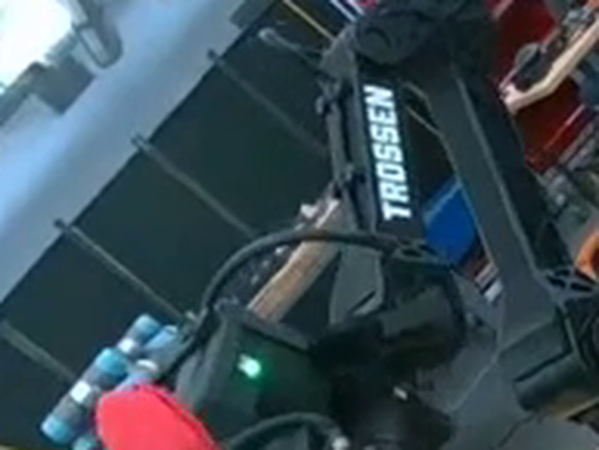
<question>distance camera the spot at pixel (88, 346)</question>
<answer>about 4.484 m</answer>
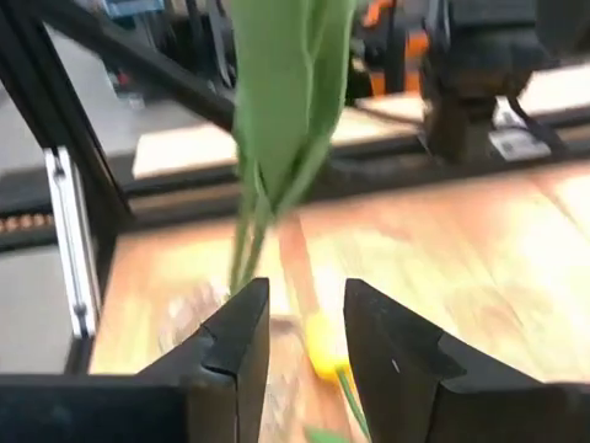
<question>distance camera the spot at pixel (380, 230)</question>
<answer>about 0.364 m</answer>
